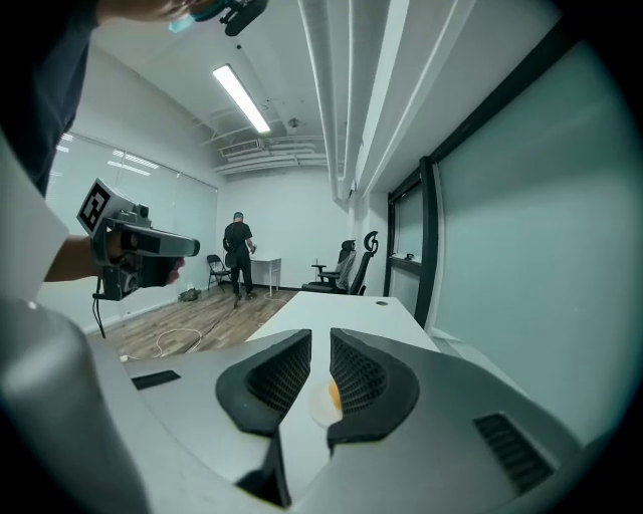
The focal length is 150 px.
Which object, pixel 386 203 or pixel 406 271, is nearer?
pixel 406 271

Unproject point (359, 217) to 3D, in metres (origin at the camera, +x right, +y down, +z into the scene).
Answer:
(0.689, -0.679, 2.711)

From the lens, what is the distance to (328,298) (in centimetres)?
87.9

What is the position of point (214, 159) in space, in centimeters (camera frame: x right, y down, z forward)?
(-252.1, -223.7, 277.8)

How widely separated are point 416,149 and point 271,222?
2.982 m

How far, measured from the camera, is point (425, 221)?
1035mm

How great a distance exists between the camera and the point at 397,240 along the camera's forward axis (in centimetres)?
186.2

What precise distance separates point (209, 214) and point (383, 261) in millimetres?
3681

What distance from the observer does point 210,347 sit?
1206 millimetres

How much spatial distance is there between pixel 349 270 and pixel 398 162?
147.3cm

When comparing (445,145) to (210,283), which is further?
(210,283)

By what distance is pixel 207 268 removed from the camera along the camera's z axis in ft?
9.727

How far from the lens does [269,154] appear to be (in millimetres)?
2640

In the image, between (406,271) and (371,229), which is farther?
(371,229)

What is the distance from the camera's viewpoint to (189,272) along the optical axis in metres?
2.465

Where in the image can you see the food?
(335, 395)

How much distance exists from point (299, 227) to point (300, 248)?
455 mm

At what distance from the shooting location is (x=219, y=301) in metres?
2.394
